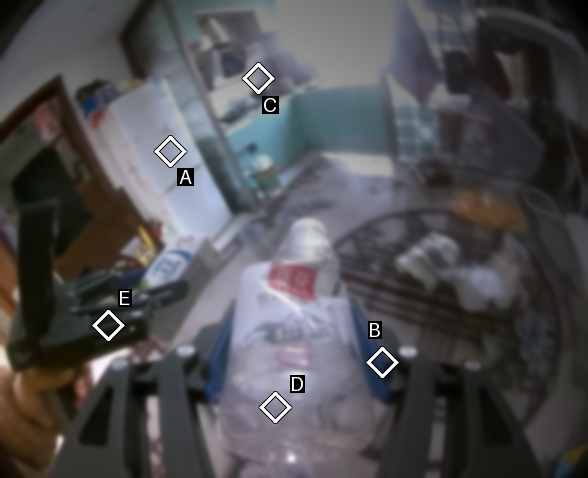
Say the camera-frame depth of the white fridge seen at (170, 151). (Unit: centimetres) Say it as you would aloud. one hundred forty-eight centimetres
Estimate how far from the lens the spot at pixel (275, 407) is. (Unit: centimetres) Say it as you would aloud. six centimetres
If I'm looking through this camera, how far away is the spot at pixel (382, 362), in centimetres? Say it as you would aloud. seven centimetres
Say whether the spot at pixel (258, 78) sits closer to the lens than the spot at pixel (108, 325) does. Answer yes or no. no
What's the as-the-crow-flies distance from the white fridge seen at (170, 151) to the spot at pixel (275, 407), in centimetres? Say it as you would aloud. one hundred eighty-three centimetres
